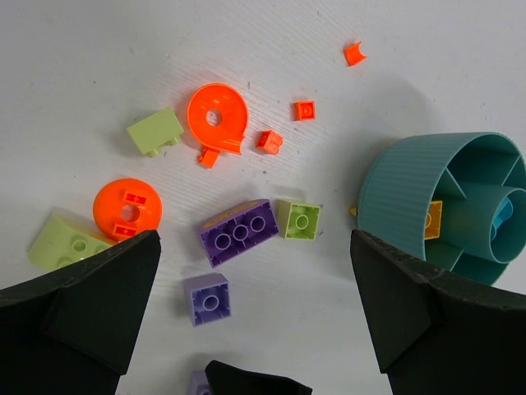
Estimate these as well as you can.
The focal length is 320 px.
Suppose the picture is mirrored left-to-right. Is the lime square brick @ [159, 129] then to the left or right of the small purple brick @ [249, 224]?
right

In a pixel editor, which arrow, left or right, would you hold to drag a marker placed on the orange disc @ [126, 206] over to the small purple brick @ [249, 224]?
right

To extend this photo's scene beyond the gripper, continuing away from the lime square brick @ [159, 129], should I add canvas on the right or left edge?
right

If you cropped rows off the top of the photo one at a time, which of the lime square brick @ [159, 129] or the small purple brick @ [249, 224] would disappear first?
the lime square brick

